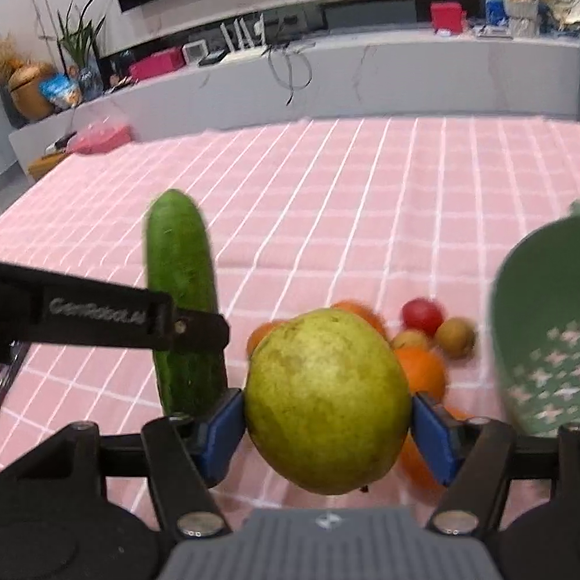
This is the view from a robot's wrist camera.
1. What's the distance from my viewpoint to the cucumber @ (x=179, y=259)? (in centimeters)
20.1 centimeters
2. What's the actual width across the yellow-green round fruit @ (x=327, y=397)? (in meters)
0.049 meters
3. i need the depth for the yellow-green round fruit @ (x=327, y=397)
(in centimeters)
11.3 centimeters
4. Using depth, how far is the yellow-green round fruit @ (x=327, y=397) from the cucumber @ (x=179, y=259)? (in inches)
4.8 inches
